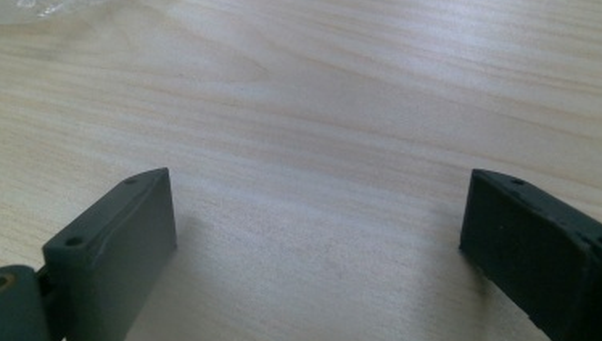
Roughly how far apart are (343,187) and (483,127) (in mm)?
59

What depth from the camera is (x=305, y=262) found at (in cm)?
10.7

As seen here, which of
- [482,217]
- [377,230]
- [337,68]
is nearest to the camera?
[482,217]

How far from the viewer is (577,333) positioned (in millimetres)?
68

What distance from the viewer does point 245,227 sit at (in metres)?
0.11

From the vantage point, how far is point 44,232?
0.11 meters

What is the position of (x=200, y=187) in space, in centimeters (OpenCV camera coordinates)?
(-3.4, 0.6, 11.9)

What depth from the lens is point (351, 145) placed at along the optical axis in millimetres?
127

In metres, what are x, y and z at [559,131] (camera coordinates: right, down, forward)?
(0.095, -0.015, 0.131)

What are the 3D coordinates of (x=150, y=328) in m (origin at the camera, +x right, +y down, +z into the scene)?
(-0.043, 0.045, 0.098)

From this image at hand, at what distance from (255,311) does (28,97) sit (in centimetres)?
12.5

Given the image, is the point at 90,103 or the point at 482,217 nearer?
the point at 482,217

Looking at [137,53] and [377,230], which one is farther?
[137,53]

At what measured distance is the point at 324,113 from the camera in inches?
5.26

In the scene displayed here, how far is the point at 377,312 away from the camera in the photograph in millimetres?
101

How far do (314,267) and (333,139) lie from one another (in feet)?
0.15

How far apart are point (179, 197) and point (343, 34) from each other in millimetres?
98

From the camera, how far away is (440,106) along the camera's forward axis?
0.444 feet

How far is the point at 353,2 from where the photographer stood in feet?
0.54

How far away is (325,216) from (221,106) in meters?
0.06

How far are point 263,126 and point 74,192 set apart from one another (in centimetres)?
7.0

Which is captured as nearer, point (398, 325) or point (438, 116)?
point (398, 325)

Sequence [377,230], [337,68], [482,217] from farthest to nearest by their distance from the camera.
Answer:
[337,68] → [377,230] → [482,217]
